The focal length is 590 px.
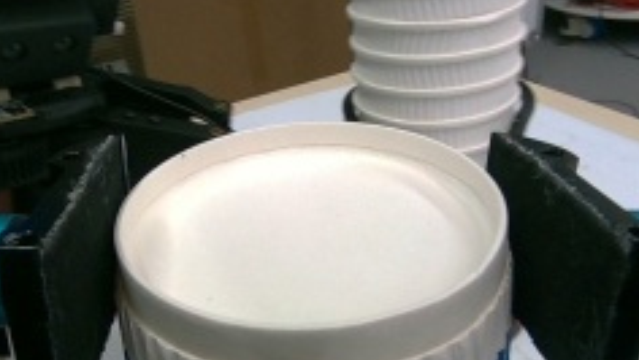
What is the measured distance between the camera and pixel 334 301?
3.20 inches

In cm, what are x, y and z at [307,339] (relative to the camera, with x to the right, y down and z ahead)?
(-0.2, 2.0, 7.3)

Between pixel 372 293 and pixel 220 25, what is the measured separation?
6.325ft

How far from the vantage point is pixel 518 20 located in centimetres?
26.3

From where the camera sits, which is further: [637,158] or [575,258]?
[637,158]

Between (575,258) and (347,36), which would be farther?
(347,36)

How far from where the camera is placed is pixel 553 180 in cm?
9.6

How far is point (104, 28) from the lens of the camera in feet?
0.763

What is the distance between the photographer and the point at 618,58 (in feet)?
8.470

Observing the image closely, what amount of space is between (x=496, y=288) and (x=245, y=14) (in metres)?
1.936

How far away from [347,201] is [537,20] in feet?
8.561

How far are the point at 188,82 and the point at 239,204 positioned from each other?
1937mm

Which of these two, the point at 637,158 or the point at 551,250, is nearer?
the point at 551,250

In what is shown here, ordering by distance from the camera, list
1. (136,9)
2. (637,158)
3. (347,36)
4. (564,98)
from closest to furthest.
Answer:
(637,158) → (564,98) → (136,9) → (347,36)

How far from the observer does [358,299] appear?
0.082 m

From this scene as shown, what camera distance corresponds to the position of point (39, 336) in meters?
0.074

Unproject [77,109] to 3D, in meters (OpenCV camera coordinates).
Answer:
(-0.094, -0.027, 0.220)

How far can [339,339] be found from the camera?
0.073 meters

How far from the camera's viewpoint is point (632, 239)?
0.255ft

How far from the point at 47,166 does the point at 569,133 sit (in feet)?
1.486

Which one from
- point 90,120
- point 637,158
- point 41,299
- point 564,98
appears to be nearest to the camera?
point 41,299

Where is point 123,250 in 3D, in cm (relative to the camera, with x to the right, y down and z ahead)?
(-2.9, 1.1, 8.5)

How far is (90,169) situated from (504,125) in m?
0.223
